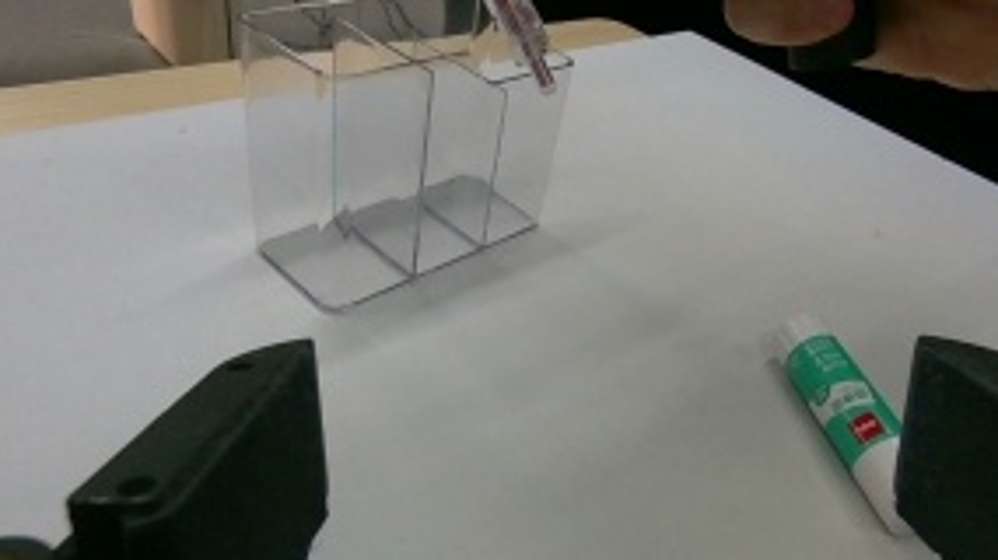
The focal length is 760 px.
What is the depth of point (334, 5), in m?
0.293
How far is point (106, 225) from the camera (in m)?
0.326
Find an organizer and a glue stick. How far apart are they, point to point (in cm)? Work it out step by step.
Organizer: at (407, 124), depth ~ 27.8 cm
Glue stick: at (845, 400), depth ~ 28.9 cm
Gap in the image plane ~ 19.4 cm
Depth gap = 28.9 - 27.8 = 1.1 cm
Distance = sqrt(gap in the image plane**2 + depth gap**2) = sqrt(19.4**2 + 1.1**2) = 19.4 cm
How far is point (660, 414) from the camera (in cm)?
29.7
